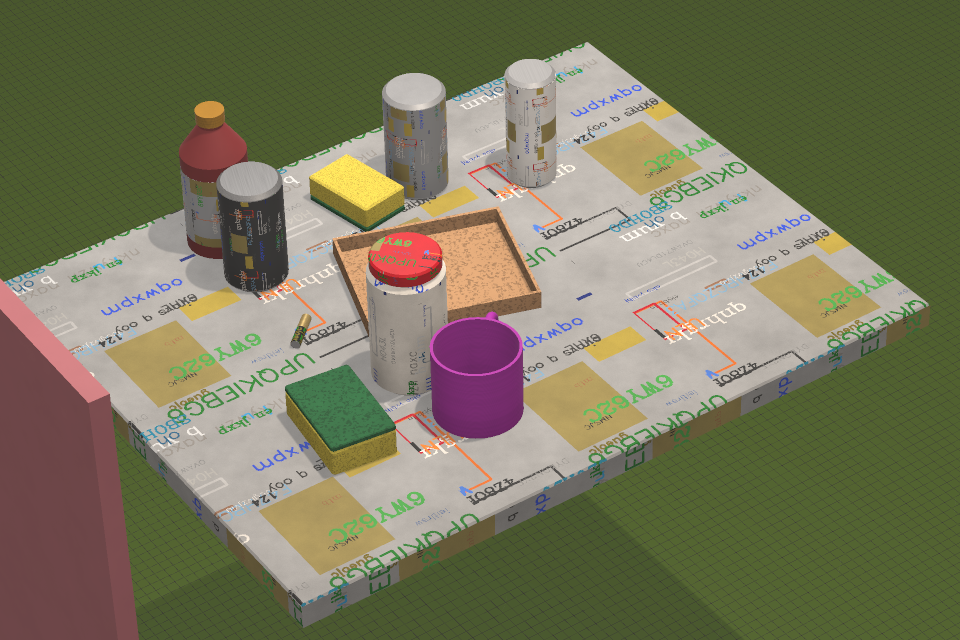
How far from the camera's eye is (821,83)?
195.60 inches

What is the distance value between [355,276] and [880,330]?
1.753 feet

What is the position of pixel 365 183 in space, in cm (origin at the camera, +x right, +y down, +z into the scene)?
(-11.9, -14.2, 343.6)

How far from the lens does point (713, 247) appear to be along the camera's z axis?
339.0cm

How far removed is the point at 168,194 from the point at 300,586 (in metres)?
1.848

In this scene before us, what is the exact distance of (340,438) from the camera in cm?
311.2

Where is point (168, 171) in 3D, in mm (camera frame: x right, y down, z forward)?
(-456, -218, 4827)

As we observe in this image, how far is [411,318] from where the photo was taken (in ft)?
10.327

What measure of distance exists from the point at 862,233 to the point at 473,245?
4.576ft

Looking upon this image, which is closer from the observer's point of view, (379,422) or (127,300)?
(379,422)

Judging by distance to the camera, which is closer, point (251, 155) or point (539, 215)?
point (539, 215)

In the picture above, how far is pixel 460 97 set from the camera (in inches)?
142.06

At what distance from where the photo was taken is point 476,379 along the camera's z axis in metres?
3.117

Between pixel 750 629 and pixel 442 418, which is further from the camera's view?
pixel 750 629

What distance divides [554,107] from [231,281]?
1.264 feet

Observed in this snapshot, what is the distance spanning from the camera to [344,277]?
335.6 centimetres

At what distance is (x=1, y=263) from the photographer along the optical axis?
15.299 ft
